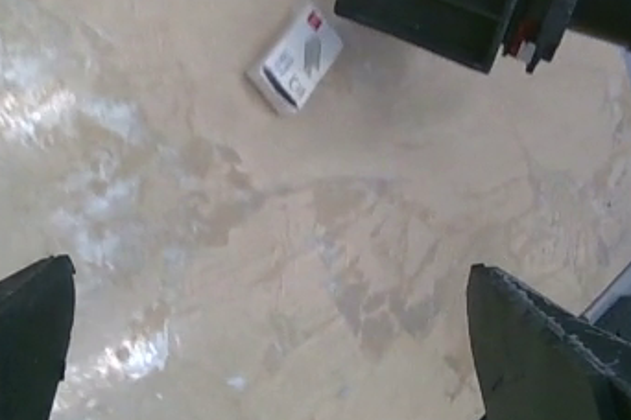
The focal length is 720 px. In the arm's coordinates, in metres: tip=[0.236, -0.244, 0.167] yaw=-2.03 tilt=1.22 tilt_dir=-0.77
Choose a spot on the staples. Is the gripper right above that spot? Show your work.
Staples: pixel (296, 61)
Spot straight below the gripper: (0, 313)
Gap right in the image ~ 0.126 m
Gap up in the image ~ 0.129 m
Image right, in the arm's axes = (cos(yaw), sin(yaw)) = (cos(-2.03), sin(-2.03)) = (-0.443, -0.896)
Image up, in the arm's axes = (-sin(yaw), cos(yaw)) = (0.896, -0.443)
Move = gap right * image right + gap up * image up = 0.126 * (-0.443, -0.896) + 0.129 * (0.896, -0.443) = (0.060, -0.170) m
Goal = tip + move = (0.236, -0.244) + (0.060, -0.170) = (0.296, -0.414) m
Length of the move = sqrt(0.060**2 + (-0.170)**2) = 0.180 m
Lined up (within 0.02 m)? 0.180 >= 0.02, so no
